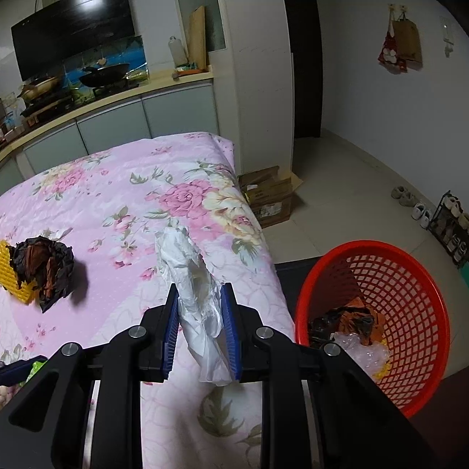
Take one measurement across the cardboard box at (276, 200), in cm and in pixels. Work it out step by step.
Actual size ≈ 29.8 cm
Edge pixels: (265, 168), (283, 221)
Size in pixels = √((283 - 265)² + (221 - 168)²) = 56 px
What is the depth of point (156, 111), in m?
1.004
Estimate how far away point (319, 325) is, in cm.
24.1
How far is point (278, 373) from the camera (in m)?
0.057
